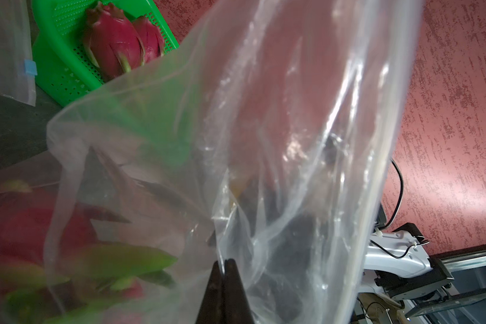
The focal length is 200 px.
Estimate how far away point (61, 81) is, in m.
0.246
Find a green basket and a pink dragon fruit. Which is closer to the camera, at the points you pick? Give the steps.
Green basket: pixel (69, 76), depth ≈ 23.8 cm
Pink dragon fruit: pixel (111, 41), depth ≈ 31.8 cm
Comparison: 23.8 < 31.8
Closer to the camera: green basket
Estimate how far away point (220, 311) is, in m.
0.066
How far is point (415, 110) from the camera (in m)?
0.647
